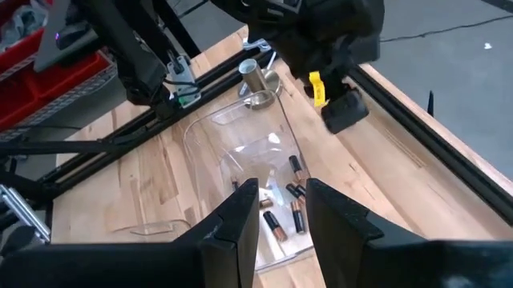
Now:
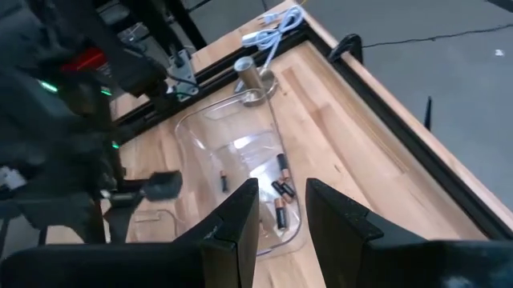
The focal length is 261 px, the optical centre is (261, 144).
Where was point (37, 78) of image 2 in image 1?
moved
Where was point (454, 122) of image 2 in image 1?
[451, 115]
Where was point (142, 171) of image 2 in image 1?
[148, 181]
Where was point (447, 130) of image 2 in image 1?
[444, 123]
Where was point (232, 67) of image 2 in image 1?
[234, 71]
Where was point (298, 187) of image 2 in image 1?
hidden
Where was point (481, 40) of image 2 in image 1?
[470, 34]
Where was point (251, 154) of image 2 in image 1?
[261, 157]
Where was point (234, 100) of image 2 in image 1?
[242, 103]
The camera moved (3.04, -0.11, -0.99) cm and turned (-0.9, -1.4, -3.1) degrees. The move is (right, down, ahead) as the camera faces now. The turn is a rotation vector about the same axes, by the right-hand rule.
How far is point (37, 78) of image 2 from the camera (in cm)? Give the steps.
Match in image 1: it moved, so can't triangulate
Depth by eye ≈ 18.5 cm
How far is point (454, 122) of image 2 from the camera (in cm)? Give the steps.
Match in image 1: (451, 115)
Lens distortion: small
With the camera's turn undone = (451, 115) rotated by (0.9, 1.4, 3.1) degrees = (463, 121)
Parallax in x = 463 - 454 = 9 px, too small to triangulate
Depth by eye ≈ 125.5 cm
